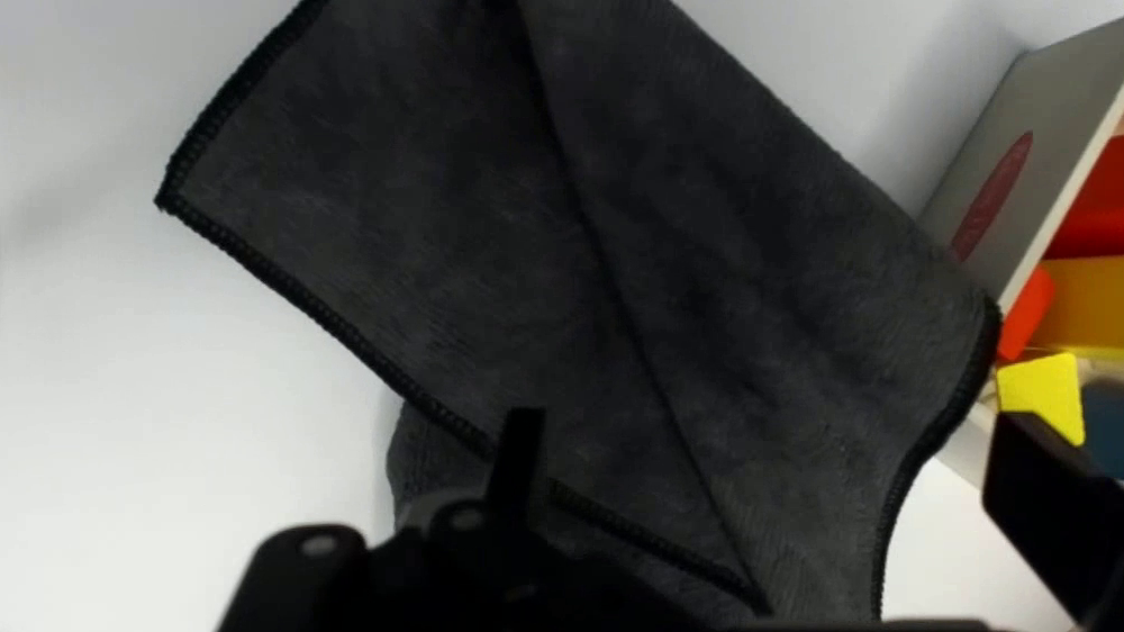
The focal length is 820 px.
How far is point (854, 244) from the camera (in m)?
0.216
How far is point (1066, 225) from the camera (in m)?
0.256
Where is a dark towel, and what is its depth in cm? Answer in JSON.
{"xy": [489, 160], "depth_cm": 22.7}
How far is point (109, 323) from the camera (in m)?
0.221
